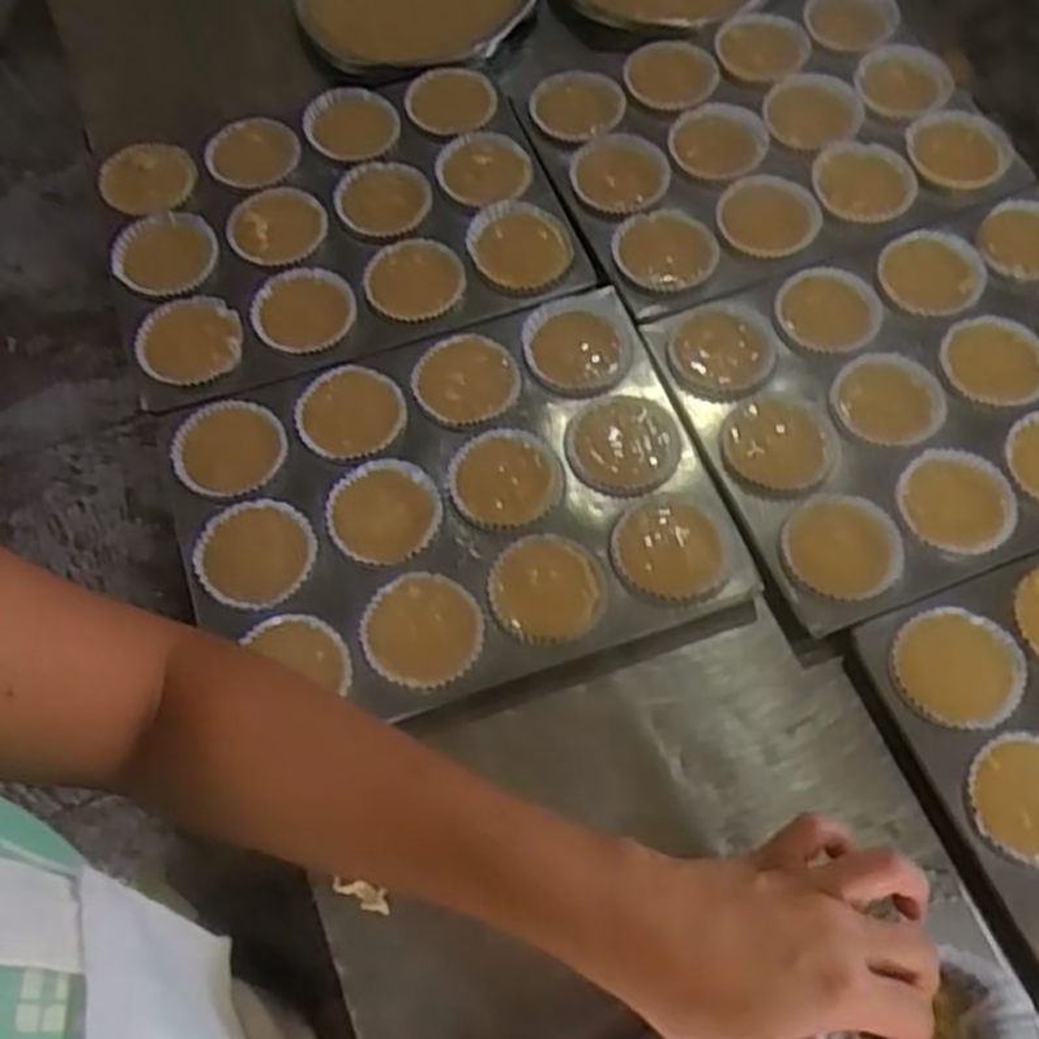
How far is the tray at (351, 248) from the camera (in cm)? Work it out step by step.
Edge pixels: (131, 362), (575, 235)
Actual size ≈ 33.0 cm
Apparent size = √((575 - 131)² + (362 - 235)²) = 462 px
Focal length ≈ 990 px
Distance from the camera = focal length · actual size / apparent size = 990 · 33.0 / 462 = 70.7 cm
